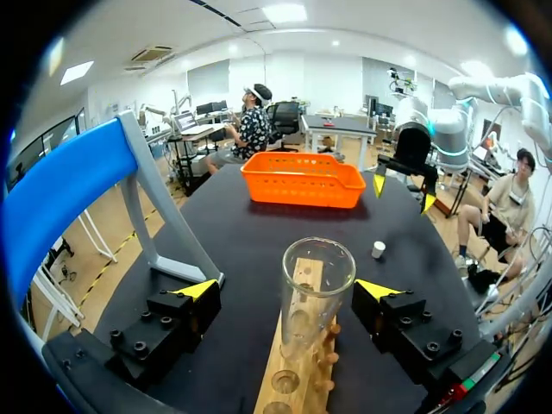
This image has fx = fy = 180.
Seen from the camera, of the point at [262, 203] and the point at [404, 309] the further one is the point at [262, 203].
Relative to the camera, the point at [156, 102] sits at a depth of 340.7 cm.
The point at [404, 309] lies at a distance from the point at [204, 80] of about 638.7 cm.
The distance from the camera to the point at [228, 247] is 33.5 cm.
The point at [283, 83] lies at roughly 399.2 cm from the camera.
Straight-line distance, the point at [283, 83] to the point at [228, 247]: 515.5 cm.
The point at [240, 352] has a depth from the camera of 18.0 cm.
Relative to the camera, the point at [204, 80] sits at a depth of 411.6 cm.
